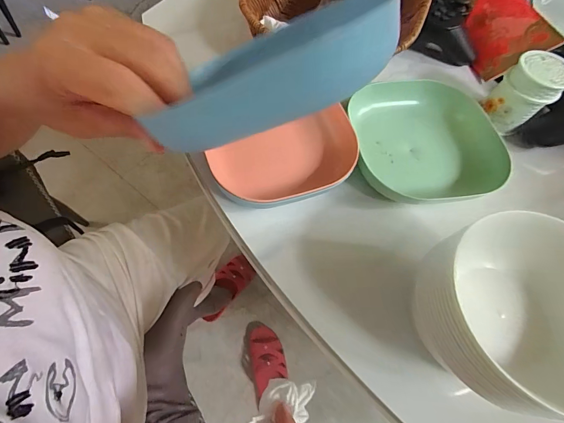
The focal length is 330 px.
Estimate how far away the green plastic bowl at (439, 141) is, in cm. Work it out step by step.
Edge pixels: (358, 145), (506, 145)
Actual size ≈ 15.2 cm
Size in pixels = 506 − 358 = 148 px
Depth = focal length × actual size ÷ size in pixels = 330 × 15.2 ÷ 148 = 33.9 cm
